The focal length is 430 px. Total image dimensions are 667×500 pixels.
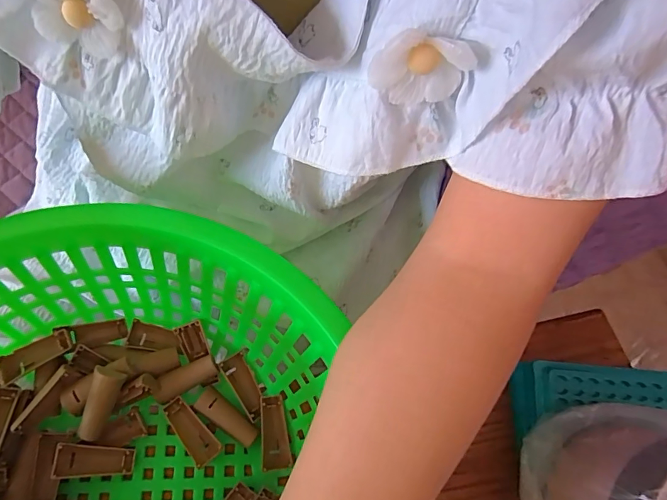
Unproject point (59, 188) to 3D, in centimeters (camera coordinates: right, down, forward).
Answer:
(-23.0, -5.2, 33.1)

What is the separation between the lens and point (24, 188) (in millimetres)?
444

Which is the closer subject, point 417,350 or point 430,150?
point 417,350

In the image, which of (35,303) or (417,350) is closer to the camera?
(417,350)

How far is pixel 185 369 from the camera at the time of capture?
0.982 feet

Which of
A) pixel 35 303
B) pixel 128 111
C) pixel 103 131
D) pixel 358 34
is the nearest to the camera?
pixel 358 34

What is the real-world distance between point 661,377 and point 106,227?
1.320 feet

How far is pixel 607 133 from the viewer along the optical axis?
0.18 m

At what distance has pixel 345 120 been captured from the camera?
0.704ft

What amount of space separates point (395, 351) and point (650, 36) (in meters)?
0.14

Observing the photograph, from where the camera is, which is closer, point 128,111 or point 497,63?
point 497,63

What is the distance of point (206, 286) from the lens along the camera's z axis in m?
0.28

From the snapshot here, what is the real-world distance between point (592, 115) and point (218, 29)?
15.3 centimetres

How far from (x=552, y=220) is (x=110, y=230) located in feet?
0.77

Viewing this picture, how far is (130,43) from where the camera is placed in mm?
190

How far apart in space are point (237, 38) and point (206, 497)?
0.29 metres

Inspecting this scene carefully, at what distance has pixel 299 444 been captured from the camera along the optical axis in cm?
29.9

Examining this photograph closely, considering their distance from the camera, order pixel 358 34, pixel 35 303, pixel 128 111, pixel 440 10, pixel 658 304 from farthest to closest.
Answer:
pixel 658 304 → pixel 35 303 → pixel 128 111 → pixel 358 34 → pixel 440 10

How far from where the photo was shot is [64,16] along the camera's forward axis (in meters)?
0.17

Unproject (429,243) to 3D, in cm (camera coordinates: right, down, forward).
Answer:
(4.9, -0.3, 23.1)

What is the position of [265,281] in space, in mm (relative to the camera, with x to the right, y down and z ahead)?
(-41, 19, 249)

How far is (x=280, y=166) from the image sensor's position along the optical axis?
25.6 cm

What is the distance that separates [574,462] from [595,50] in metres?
0.24
